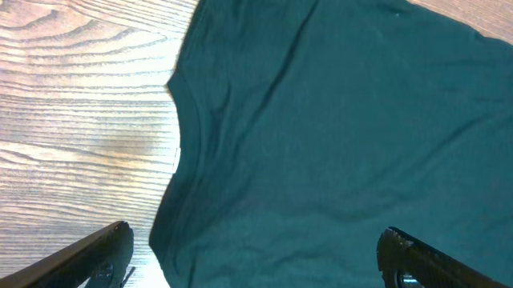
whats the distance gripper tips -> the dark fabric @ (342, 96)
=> The dark fabric @ (342, 96) is 264 millimeters away.
